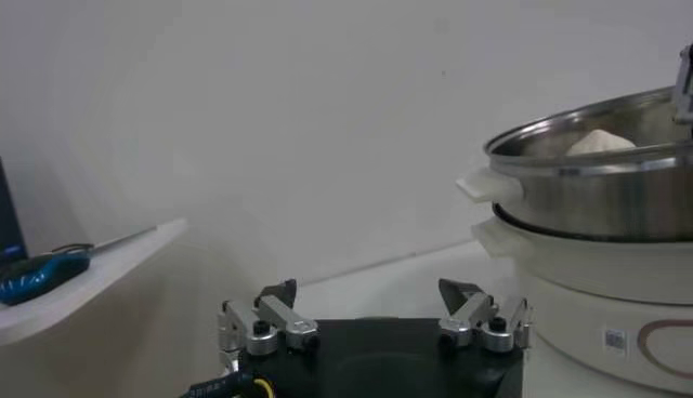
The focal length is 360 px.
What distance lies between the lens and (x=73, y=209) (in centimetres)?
68.4

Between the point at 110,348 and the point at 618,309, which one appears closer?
the point at 618,309

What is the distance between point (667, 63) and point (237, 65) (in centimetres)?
74.7

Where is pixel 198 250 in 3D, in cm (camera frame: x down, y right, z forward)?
(9.0, -29.4, 70.9)

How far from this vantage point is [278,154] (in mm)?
669

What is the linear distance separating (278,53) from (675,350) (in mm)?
641

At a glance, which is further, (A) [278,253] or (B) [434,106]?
(A) [278,253]

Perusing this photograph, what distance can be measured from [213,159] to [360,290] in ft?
1.193

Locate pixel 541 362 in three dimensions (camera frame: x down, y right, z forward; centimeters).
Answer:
(16.2, 20.0, 36.3)

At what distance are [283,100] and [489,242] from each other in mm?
447

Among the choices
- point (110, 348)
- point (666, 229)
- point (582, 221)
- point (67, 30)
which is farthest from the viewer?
point (110, 348)

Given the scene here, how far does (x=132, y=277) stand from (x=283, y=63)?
1.691 feet

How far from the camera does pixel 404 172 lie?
26.72 inches

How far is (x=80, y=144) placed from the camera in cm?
66.0

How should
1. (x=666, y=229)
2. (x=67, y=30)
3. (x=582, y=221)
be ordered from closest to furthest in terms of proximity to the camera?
(x=666, y=229) < (x=582, y=221) < (x=67, y=30)

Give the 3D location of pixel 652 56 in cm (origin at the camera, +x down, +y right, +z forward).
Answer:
(-25.5, 52.8, 61.1)

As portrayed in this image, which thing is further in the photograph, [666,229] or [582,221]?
[582,221]

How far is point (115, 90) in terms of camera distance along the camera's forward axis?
64.0cm

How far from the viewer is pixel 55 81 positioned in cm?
63.6

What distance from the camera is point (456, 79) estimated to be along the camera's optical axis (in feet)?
2.099

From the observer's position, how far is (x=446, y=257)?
0.663 metres

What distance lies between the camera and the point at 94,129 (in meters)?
0.654

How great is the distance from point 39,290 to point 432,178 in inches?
23.38
